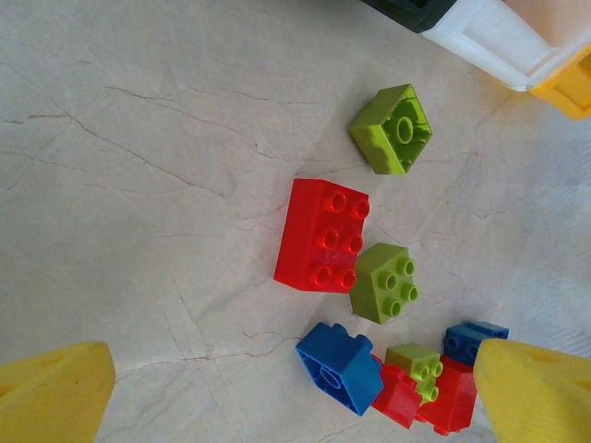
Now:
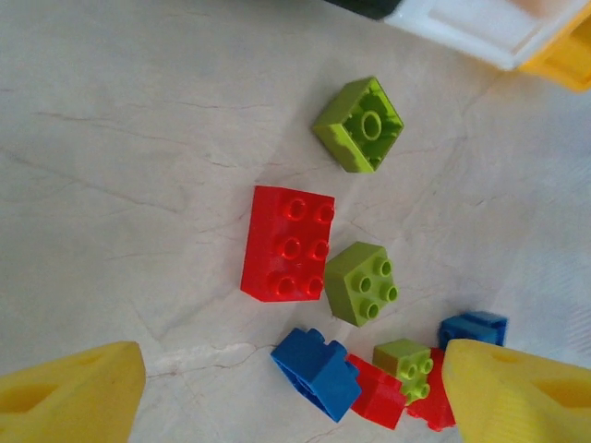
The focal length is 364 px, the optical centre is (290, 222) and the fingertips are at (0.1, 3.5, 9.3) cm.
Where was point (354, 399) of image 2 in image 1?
[376, 393]
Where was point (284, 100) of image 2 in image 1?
[325, 100]
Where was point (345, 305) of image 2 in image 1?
[369, 302]
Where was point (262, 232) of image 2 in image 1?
[301, 222]
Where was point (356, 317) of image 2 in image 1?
[379, 314]
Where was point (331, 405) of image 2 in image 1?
[357, 398]
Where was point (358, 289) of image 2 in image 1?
[384, 286]
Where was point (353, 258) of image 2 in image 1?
[378, 257]
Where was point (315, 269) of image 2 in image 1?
[349, 262]
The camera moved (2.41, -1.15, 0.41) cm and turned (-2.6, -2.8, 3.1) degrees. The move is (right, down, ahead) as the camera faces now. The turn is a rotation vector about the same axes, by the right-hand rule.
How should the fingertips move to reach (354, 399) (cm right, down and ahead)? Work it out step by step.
Same point in image 1: (376, 393)
Lens distortion: small
Corrected for the turn = (376, 393) rotated by (2.6, 2.8, -3.1) degrees = (402, 370)
Disparity in x = 402 - 354 = 48 px
Pixels from centre = 402 - 290 = 112 px
Depth = (focal length · move right - pixels from centre · move ahead) / disparity = (364 · 2.41 - 112 · 0.41) / 48 = (877.24 - 45.92) / 48 = 831.32 / 48 = 17.3 cm
Right of the camera = (x - centre x) · depth / focal length = (354 - 290) · 17.3 / 364 = 3.0 cm
Down from the camera = (y - centre y) · depth / focal length = (399 - 222) · 17.3 / 364 = 8.4 cm
From the fingertips = (right, down, depth) - fingertips = (3.0, 8.4, 17.3) - (0.1, 3.5, 9.3) = (2.9, 4.9, 8.0) cm
Would closing now pinch that exact spot? no
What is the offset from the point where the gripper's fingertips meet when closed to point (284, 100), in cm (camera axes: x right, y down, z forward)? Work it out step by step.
Same point in image 1: (325, 100)
Lens distortion: small
Corrected for the turn = (325, 100) rotated by (2.6, 2.8, -3.1) degrees = (337, 78)
Disparity in x = 337 - 284 = 53 px
Pixels from centre = 337 - 290 = 47 px
Depth = (focal length · move right - pixels from centre · move ahead) / disparity = (364 · 2.41 - 47 · 0.41) / 53 = (877.24 - 19.27) / 53 = 857.97 / 53 = 16.2 cm
Right of the camera = (x - centre x) · depth / focal length = (284 - 290) · 16.2 / 364 = -0.3 cm
Down from the camera = (y - centre y) · depth / focal length = (100 - 222) · 16.2 / 364 = -5.4 cm
From the fingertips = (right, down, depth) - fingertips = (-0.3, -5.4, 16.2) - (0.1, 3.5, 9.3) = (-0.4, -8.9, 6.9) cm
Would closing now pinch that exact spot? no
